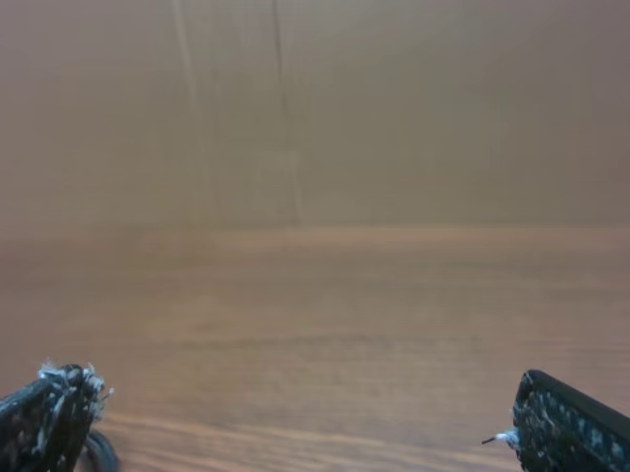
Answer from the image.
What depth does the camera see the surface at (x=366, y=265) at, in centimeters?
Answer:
53.0 centimeters
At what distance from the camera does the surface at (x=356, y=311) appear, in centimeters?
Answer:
44.6 centimeters
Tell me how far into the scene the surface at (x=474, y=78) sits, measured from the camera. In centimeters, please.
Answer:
53.0 centimeters
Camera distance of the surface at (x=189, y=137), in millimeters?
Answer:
634 millimeters
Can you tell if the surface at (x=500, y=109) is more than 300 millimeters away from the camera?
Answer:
Yes
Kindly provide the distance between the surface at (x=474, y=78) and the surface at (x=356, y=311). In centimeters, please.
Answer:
32.8 centimeters
